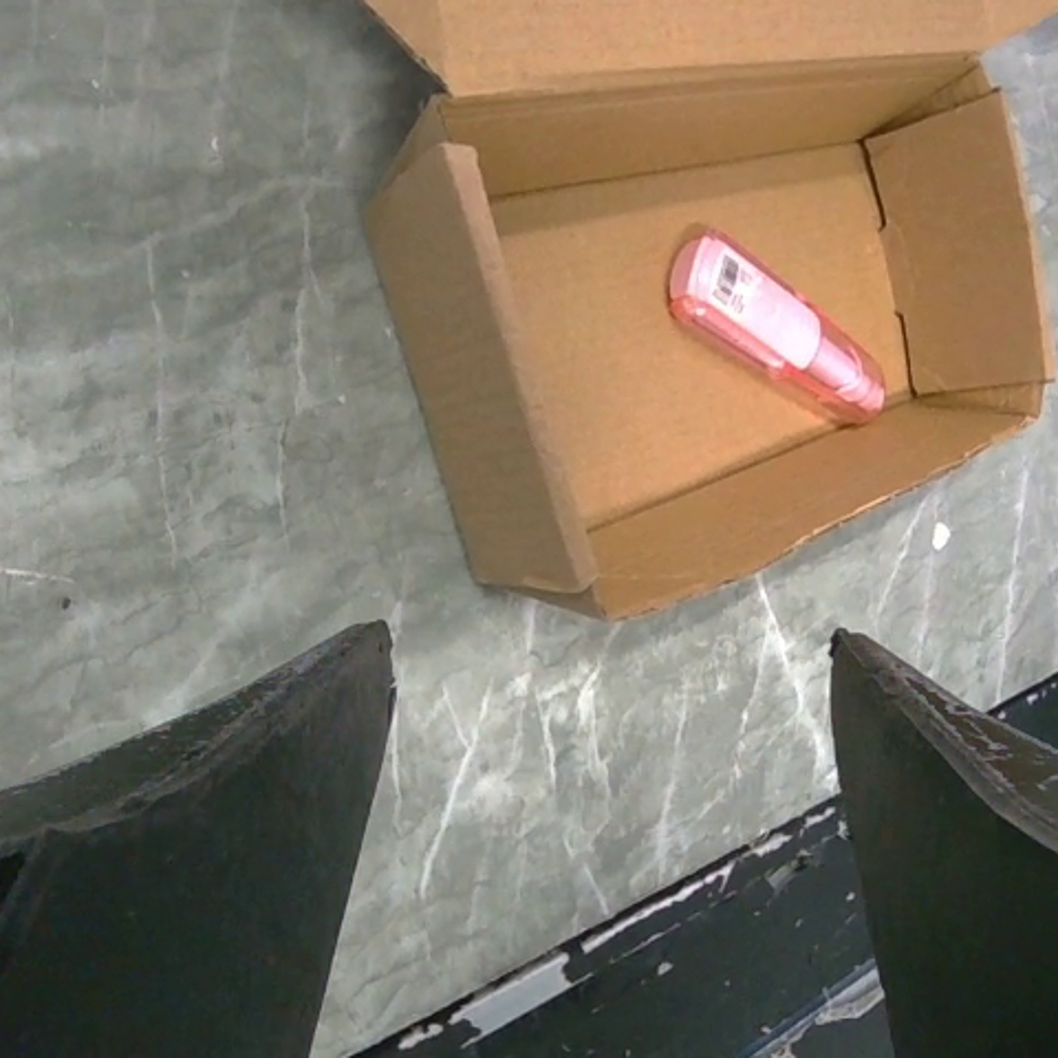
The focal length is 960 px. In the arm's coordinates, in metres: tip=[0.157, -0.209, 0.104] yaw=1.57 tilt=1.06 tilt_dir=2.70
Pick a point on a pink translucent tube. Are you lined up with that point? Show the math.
Pink translucent tube: at (737, 307)
Where the gripper would land if lowered straight down: (376, 613)
Gap right in the image ≈ 0.093 m
Gap up in the image ≈ 0.083 m
Image right, in the arm's axes = (cos(yaw), sin(yaw)) = (cos(1.57), sin(1.57)) = (0.001, 1.000)
Image up, in the arm's axes = (-sin(yaw), cos(yaw)) = (-1.000, 0.001)
Move = gap right * image right + gap up * image up = 0.093 * (0.001, 1.000) + 0.083 * (-1.000, 0.001) = (-0.083, 0.093) m
Target = tip + move = (0.157, -0.209) + (-0.083, 0.093) = (0.074, -0.116) m
Length of the move = sqrt((-0.083)^2 + 0.093^2) = 0.125 m
Lined up (within 0.02 m)? 0.125 >= 0.02, so no
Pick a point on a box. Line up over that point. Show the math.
Box: at (790, 122)
Where the gripper would land if lowered straight down: (376, 613)
Gap right in the image ≈ 0.106 m
Gap up in the image ≈ 0.137 m
Image right, in the arm's axes = (cos(yaw), sin(yaw)) = (cos(1.57), sin(1.57)) = (0.001, 1.000)
Image up, in the arm's axes = (-sin(yaw), cos(yaw)) = (-1.000, 0.001)
Move = gap right * image right + gap up * image up = 0.106 * (0.001, 1.000) + 0.137 * (-1.000, 0.001) = (-0.137, 0.106) m
Target = tip + move = (0.157, -0.209) + (-0.137, 0.106) = (0.020, -0.103) m
Length of the move = sqrt((-0.137)^2 + 0.106^2) = 0.173 m
Lined up before moving (within 0.02 m)? 0.173 >= 0.02, so no
